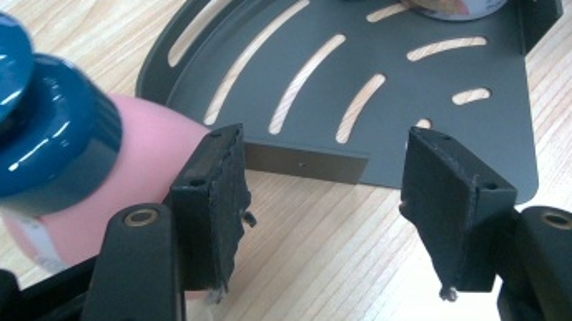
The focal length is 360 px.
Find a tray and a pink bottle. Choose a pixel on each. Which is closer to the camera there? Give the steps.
Tray: at (328, 70), depth ≈ 23.5 cm
Pink bottle: at (64, 153), depth ≈ 7.9 cm
Depths: 7.9 < 23.5
Closer to the camera: pink bottle
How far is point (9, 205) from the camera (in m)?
0.080
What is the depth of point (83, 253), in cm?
9.7
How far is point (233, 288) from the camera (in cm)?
18.4
